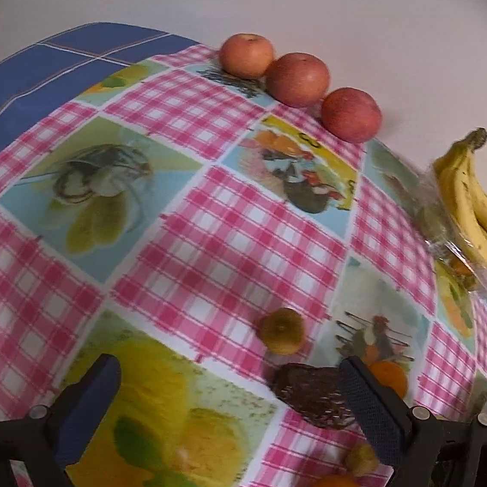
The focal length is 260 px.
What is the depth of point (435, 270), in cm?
23.0
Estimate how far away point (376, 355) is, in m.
0.170
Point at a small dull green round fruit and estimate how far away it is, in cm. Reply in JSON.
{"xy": [282, 330], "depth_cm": 13.6}
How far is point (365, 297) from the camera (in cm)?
18.3
